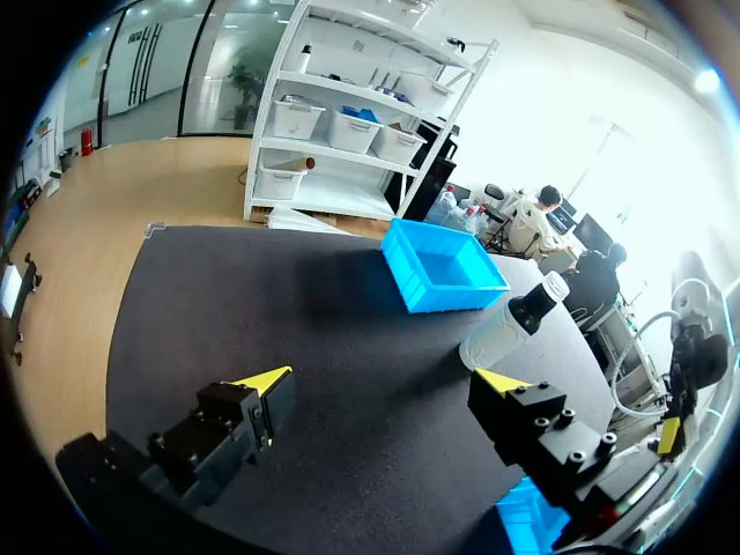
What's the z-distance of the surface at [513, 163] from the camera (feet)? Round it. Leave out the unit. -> 7
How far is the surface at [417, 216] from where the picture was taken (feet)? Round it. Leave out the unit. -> 7
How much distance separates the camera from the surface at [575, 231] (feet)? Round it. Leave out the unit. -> 7
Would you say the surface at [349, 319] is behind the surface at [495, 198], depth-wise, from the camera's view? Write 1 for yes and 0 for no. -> 0
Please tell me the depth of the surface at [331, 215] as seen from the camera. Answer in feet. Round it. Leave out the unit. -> 6
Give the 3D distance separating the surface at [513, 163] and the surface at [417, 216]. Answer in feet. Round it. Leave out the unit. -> 5
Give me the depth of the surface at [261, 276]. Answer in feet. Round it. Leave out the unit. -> 1
